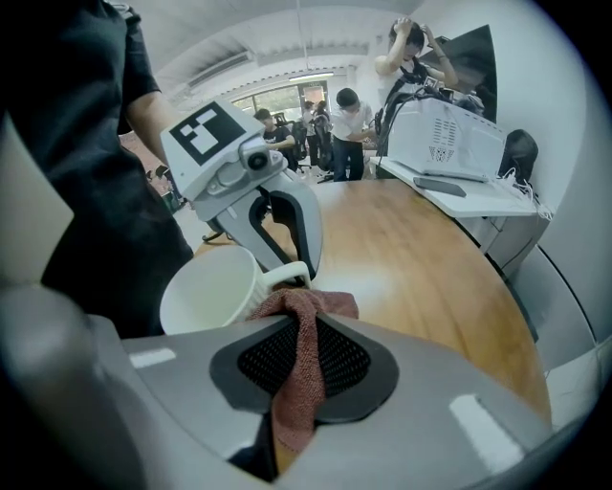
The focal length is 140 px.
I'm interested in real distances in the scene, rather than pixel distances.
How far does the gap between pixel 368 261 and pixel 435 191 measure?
1.144 feet

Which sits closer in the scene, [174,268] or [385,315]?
[385,315]

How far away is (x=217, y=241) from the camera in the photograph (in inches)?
12.08

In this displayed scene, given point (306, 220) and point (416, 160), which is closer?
point (306, 220)

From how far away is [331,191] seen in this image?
0.437m

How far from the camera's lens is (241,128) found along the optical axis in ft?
0.335

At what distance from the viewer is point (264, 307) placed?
10.7cm

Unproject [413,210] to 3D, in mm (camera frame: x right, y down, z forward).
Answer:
(266, -82, 311)

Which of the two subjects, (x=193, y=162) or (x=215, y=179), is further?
(x=215, y=179)

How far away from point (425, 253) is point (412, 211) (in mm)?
144

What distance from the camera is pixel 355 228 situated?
28.5 centimetres

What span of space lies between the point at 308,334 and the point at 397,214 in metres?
0.322

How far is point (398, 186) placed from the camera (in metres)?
0.426

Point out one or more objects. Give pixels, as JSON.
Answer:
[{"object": "white machine", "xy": [450, 139]}, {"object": "reddish-brown cloth", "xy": [298, 363]}, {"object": "mug", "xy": [210, 287]}]

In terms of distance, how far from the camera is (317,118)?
1.998 m

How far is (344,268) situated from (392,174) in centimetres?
53.1

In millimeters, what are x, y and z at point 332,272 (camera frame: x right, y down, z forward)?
(37, 44, 212)

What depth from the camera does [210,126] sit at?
91 millimetres
